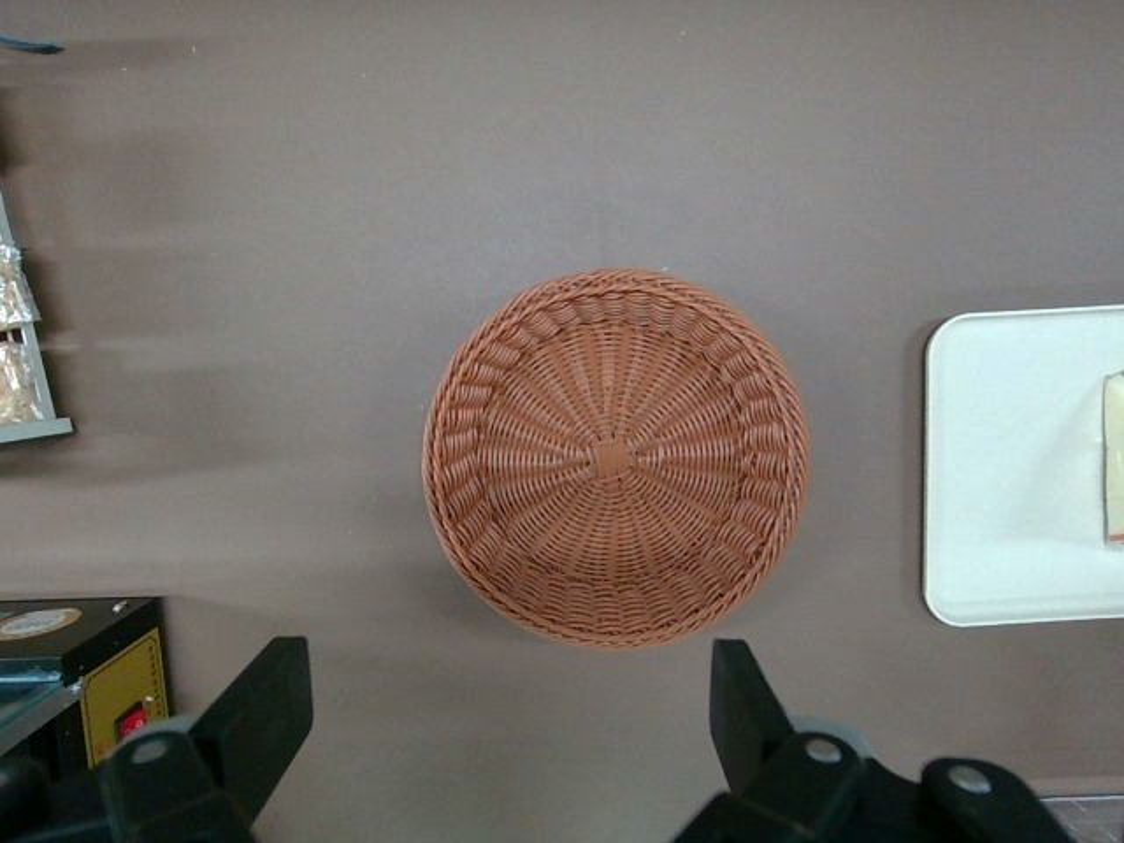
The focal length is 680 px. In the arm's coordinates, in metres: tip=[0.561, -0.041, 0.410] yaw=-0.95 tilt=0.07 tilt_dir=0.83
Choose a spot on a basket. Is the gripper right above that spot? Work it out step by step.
Basket: at (615, 457)
Spot straight below the gripper: (557, 449)
Error right in the image ≈ 0.047 m
Error up in the image ≈ -0.007 m
Image right, in the arm's axes = (cos(yaw), sin(yaw)) = (cos(-0.95), sin(-0.95)) = (0.582, -0.813)
Image up, in the arm's axes = (-sin(yaw), cos(yaw)) = (0.813, 0.582)
Move = error right * image right + error up * image up = 0.047 * (0.582, -0.813) + (-0.007) * (0.813, 0.582) = (0.022, -0.042) m
Goal = tip + move = (0.561, -0.041) + (0.022, -0.042) = (0.583, -0.083) m
Distance to move = sqrt(0.022^2 + (-0.042)^2) = 0.047 m
Lined up (within 0.02 m)? 0.047 >= 0.02, so no
